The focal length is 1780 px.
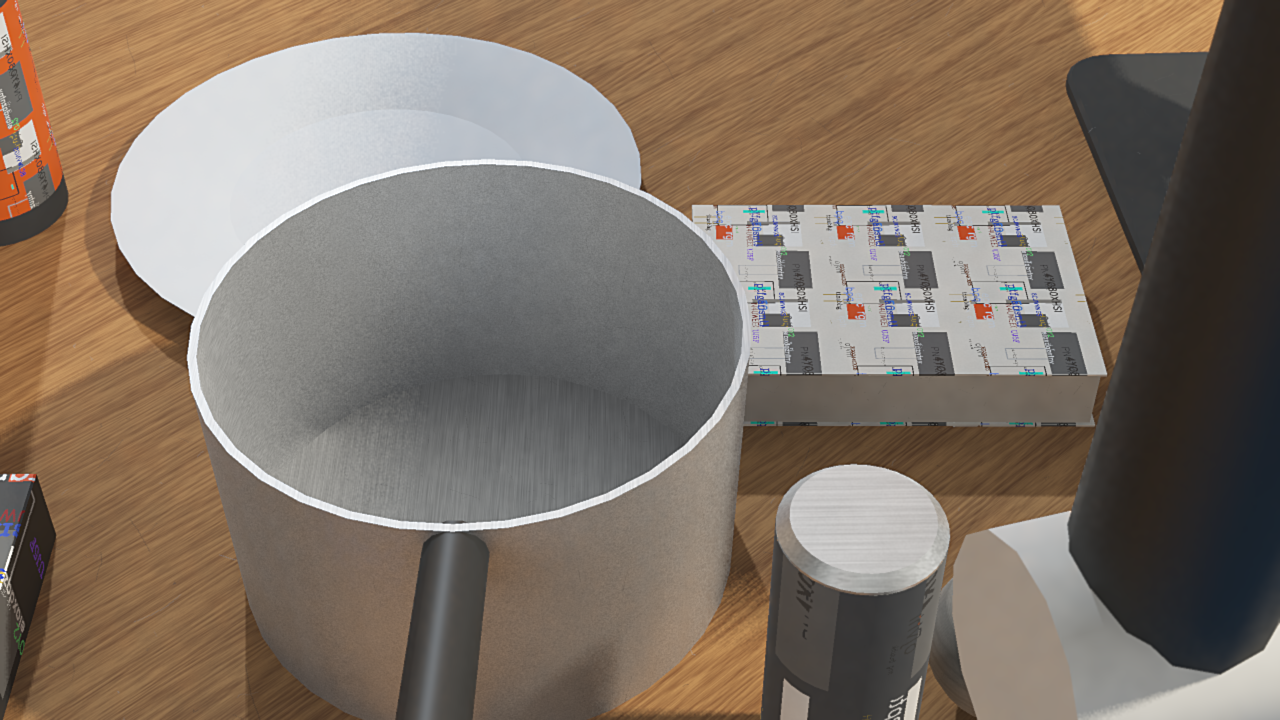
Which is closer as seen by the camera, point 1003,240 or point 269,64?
point 1003,240

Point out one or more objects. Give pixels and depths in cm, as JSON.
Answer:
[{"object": "book", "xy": [910, 315], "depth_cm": 77.0}]

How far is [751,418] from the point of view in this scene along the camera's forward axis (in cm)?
76.2

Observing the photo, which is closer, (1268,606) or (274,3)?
(1268,606)

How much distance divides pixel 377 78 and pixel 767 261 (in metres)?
0.27

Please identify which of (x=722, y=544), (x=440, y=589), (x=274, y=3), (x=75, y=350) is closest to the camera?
(x=440, y=589)

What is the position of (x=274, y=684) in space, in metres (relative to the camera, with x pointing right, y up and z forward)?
(-0.136, -0.120, 0.660)

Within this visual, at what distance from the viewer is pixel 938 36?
99.3cm

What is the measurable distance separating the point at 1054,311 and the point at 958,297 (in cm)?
4.1

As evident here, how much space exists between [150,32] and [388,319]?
344 mm

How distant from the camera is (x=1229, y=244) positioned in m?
0.31

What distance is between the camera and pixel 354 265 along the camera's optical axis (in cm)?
71.9

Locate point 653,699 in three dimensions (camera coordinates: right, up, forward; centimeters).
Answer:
(0.5, -12.5, 65.5)

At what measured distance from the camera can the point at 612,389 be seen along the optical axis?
0.77 meters

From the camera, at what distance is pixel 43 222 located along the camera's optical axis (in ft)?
2.82

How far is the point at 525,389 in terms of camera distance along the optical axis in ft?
2.54

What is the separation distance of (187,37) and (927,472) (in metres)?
0.50

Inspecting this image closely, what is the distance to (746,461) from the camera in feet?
2.45
